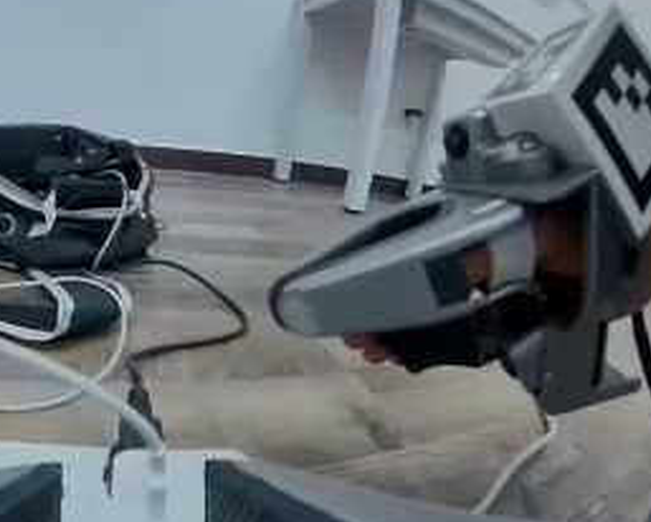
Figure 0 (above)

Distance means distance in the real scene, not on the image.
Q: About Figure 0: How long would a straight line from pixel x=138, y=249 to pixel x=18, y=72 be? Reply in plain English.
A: Pixel x=18, y=72 lies at a distance from pixel x=138, y=249 of about 1.199 m.
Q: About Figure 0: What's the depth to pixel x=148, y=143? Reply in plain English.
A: Pixel x=148, y=143 appears at a camera distance of 1.378 m.
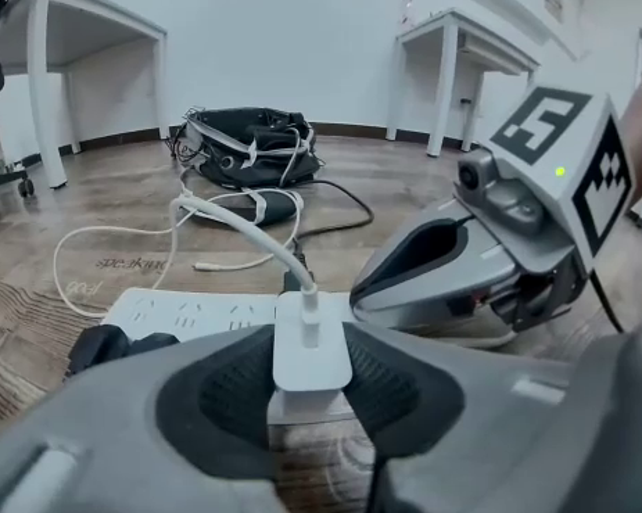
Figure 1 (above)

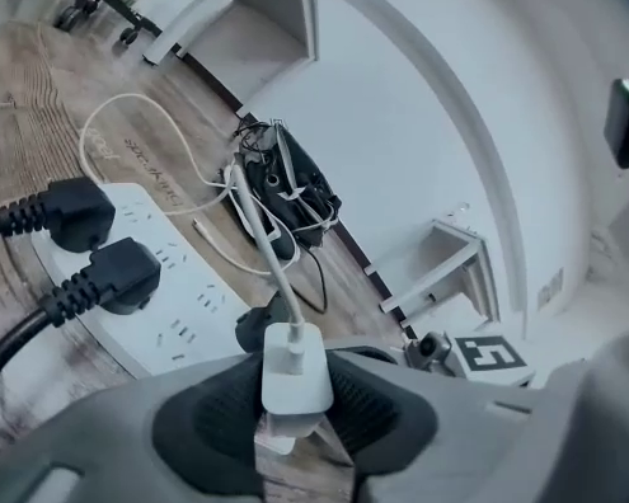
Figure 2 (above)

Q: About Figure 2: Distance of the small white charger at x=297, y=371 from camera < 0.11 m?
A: yep
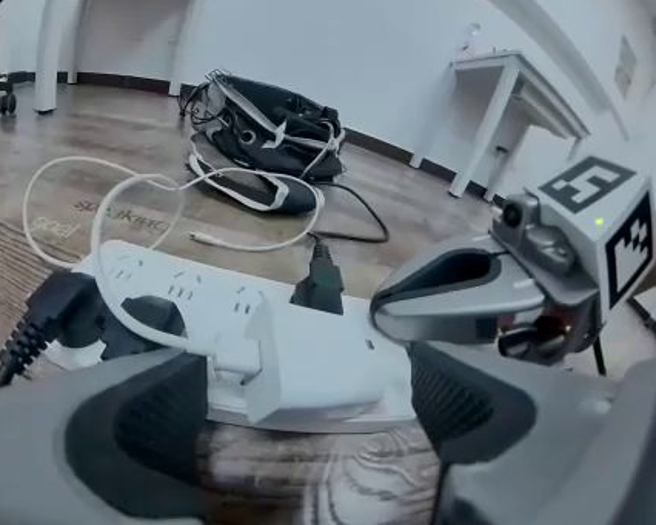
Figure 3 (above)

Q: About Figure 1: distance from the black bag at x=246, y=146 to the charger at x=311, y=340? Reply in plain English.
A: The actual distance between the black bag at x=246, y=146 and the charger at x=311, y=340 is close to 0.412 m.
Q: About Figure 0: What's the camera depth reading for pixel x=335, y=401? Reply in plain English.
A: From the look of it, pixel x=335, y=401 is 0.333 m from the camera.
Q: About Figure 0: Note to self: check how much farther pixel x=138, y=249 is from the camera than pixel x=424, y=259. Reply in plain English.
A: The depth gap between pixel x=424, y=259 and the farther pixel x=138, y=249 is 0.315 m.
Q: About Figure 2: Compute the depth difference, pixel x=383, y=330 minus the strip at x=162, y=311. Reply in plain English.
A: Pixel x=383, y=330 is more remote from the camera than the strip at x=162, y=311 by 0.723 m.
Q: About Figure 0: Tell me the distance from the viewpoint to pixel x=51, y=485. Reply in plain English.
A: Pixel x=51, y=485 appears at a camera distance of 0.077 m.
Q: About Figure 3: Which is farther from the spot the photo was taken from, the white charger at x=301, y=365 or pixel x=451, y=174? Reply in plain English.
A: Comparing the white charger at x=301, y=365 with pixel x=451, y=174, the object at greater depth is pixel x=451, y=174.
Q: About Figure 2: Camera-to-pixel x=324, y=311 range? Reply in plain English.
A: Seen from the camera, pixel x=324, y=311 lies at a depth of 0.378 m.
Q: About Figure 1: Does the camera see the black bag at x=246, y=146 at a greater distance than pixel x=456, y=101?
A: nope
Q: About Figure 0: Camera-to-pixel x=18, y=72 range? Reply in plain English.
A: The depth of pixel x=18, y=72 is 1.012 m.
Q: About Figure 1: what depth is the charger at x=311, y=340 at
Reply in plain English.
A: The picture puts the charger at x=311, y=340 at a depth of 0.095 m.
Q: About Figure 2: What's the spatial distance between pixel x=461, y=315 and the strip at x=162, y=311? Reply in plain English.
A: The vector from pixel x=461, y=315 to the strip at x=162, y=311 has a length of 2.584 m.
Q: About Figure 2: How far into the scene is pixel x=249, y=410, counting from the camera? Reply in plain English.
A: The depth at pixel x=249, y=410 is 0.070 m.
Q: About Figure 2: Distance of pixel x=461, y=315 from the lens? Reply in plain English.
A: Looking through the camera, pixel x=461, y=315 is about 1.853 m away.
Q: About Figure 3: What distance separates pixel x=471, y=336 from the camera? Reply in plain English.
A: Measured from the camera, pixel x=471, y=336 is 0.127 m away.
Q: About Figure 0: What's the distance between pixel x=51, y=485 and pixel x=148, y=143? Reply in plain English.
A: The actual distance between pixel x=51, y=485 and pixel x=148, y=143 is close to 1.531 m.
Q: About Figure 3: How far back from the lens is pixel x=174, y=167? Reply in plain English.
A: The estimated depth of pixel x=174, y=167 from the camera is 0.320 m.
